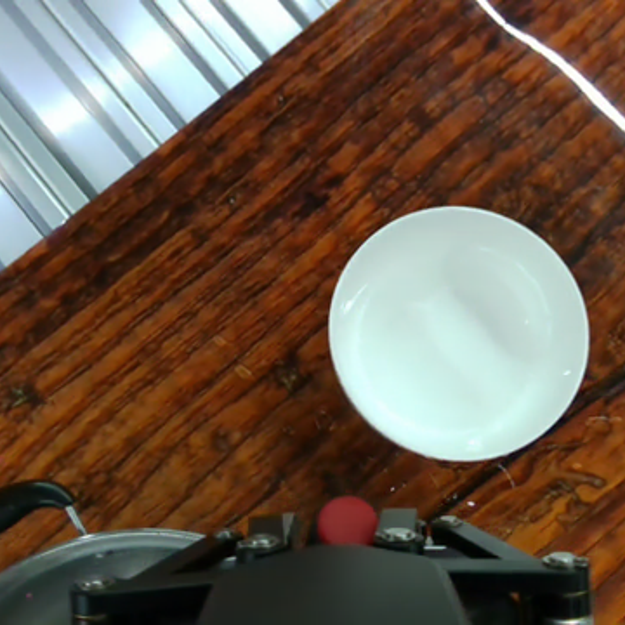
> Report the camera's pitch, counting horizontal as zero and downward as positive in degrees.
approximately 79°
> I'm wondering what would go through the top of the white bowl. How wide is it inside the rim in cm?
approximately 14.3 centimetres
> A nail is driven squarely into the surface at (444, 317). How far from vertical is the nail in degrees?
approximately 4°
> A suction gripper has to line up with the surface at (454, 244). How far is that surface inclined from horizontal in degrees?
approximately 61°
